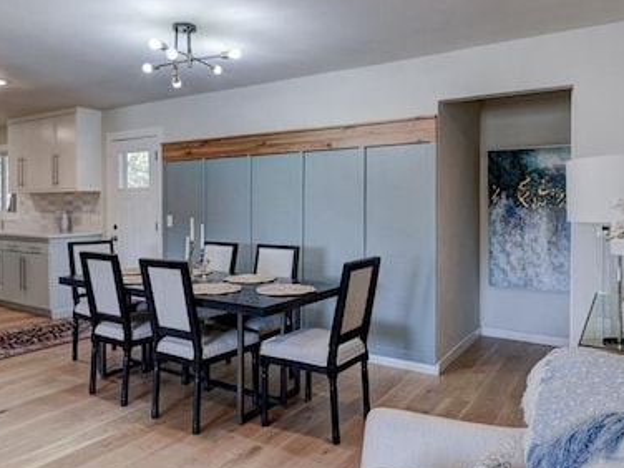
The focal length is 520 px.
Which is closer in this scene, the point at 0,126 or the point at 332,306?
the point at 332,306

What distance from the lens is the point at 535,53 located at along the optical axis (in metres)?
3.32

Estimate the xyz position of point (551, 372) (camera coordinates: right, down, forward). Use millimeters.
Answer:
(624, 357, 1358)

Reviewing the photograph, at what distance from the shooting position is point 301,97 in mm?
4414

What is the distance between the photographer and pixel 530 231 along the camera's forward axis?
4.58 metres

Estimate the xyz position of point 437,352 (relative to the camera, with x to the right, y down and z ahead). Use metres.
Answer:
(0.93, 0.87, 3.87)

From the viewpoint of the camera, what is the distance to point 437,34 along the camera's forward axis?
3.26 meters

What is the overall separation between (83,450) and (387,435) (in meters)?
1.78

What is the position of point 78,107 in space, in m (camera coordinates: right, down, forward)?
(-2.59, -1.42, 5.67)

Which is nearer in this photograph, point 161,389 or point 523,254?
point 161,389

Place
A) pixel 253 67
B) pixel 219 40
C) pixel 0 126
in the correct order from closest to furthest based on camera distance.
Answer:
pixel 219 40
pixel 253 67
pixel 0 126

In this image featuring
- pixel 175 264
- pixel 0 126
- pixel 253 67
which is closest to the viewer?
pixel 175 264

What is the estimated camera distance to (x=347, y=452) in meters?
2.65

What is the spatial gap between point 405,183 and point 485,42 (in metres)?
1.13

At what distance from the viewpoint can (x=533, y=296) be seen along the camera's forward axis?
15.2ft

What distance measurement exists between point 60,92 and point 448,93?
3.67m

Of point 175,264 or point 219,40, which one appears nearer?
point 175,264

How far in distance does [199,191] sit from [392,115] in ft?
7.02

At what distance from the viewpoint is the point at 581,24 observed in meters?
3.07

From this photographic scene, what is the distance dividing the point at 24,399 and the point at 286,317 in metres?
1.72

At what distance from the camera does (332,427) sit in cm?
277

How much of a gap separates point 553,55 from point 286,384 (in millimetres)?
2733

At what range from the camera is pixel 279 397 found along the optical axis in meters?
3.28
